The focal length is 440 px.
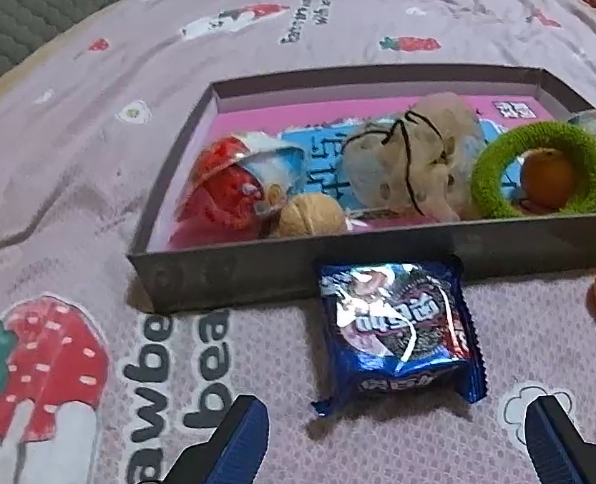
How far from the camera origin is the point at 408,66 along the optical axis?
14.06 inches

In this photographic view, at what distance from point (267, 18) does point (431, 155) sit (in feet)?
1.529

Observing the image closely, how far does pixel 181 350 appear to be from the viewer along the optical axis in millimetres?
195

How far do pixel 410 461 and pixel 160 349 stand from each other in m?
0.121

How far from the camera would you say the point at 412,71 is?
0.359 metres

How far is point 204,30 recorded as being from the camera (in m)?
0.560

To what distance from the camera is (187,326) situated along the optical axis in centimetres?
20.4

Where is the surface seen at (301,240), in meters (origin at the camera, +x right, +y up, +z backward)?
(0.001, 0.001, -0.189)

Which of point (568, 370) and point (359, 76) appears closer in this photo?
point (568, 370)

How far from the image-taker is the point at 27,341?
206mm

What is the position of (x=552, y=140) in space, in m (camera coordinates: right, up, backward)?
(0.132, 0.058, -0.203)

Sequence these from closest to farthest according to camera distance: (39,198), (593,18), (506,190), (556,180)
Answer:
1. (556,180)
2. (506,190)
3. (39,198)
4. (593,18)

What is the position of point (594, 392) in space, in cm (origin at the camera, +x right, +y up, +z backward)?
(12.6, -6.5, -15.1)

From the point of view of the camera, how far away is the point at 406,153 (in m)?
0.213

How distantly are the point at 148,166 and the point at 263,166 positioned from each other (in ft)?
0.486

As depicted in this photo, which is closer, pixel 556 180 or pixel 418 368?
pixel 418 368

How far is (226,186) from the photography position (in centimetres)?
21.5

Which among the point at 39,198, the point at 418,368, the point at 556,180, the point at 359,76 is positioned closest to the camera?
the point at 418,368

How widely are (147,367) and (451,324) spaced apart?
0.135 metres

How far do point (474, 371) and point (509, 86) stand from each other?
0.994ft

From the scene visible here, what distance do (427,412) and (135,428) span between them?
4.82 inches

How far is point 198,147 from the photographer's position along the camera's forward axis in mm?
322

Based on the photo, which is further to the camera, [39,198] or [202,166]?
[39,198]
